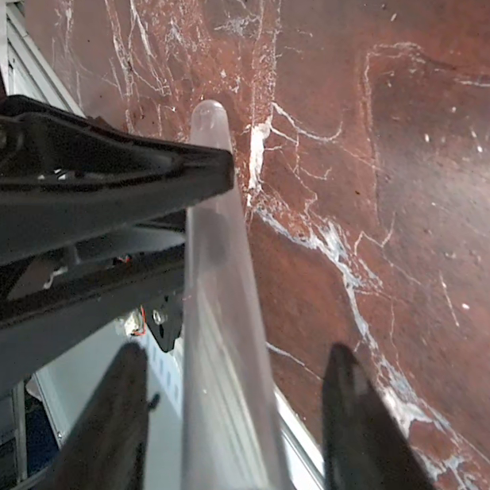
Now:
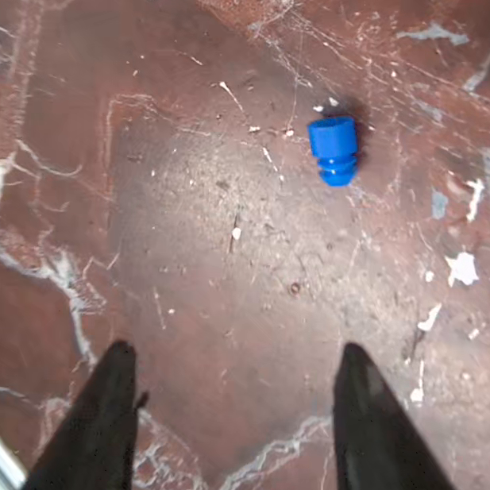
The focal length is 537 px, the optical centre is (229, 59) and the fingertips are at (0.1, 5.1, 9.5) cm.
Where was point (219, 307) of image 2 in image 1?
out of view
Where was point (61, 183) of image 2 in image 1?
[321, 148]
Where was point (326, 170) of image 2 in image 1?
out of view
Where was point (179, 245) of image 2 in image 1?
[469, 228]
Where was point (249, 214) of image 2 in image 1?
out of view
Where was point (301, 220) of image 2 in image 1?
out of view
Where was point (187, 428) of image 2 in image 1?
out of view
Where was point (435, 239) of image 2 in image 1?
out of view
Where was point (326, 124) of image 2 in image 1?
out of view
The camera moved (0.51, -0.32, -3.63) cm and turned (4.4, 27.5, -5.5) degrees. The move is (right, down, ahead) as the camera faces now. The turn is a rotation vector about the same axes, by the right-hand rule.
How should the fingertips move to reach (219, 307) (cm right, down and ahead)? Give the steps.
In image 1: out of view, so can't triangulate
Depth ~ 22.0 cm
Right of the camera ~ -0.4 cm
Down from the camera ~ 9.5 cm
Offset = (right, down, depth) - fingertips = (-0.4, 9.5, 22.0) - (0.1, 5.1, 9.5) = (-0.5, 4.4, 12.5) cm
Would the fingertips close on that exact spot? no
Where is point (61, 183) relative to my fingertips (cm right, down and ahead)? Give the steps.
In image 1: (321, 148)
Lens distortion: small, but non-square pixels can throw off triangulation
Depth ~ 25.8 cm
Right of the camera ~ -8.1 cm
Down from the camera ~ 5.5 cm
Offset = (right, down, depth) - fingertips = (-8.1, 5.5, 25.8) - (0.1, 5.1, 9.5) = (-8.2, 0.4, 16.3) cm
Would the fingertips close on that exact spot? no
